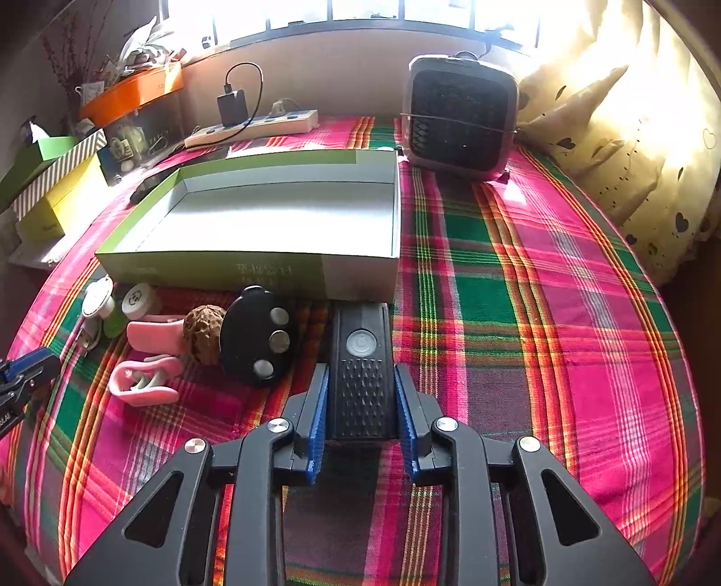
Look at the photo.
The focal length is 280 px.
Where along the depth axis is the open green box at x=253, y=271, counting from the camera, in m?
About 0.146 m.
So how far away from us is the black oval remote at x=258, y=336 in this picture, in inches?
About 4.7 in from the camera.
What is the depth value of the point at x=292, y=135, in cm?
The camera is 38.2 cm from the point at x=292, y=135.
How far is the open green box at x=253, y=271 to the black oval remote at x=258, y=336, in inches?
I'd say 1.7 in.
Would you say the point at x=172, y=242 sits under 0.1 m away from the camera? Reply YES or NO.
NO.
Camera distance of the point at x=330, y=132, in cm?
Roughly 37.9 cm.
